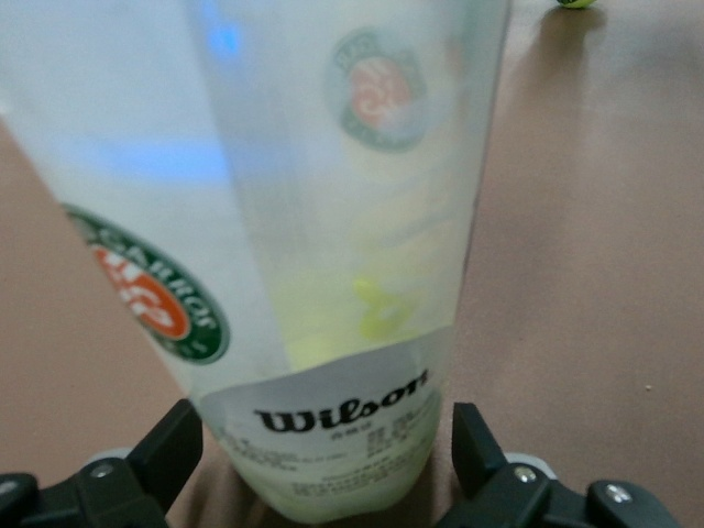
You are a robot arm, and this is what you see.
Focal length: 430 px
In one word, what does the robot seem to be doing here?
Grasping
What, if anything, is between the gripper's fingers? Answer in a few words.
A translucent plastic container
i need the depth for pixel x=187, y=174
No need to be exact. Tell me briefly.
Around 6 centimetres.
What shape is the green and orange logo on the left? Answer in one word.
Oval
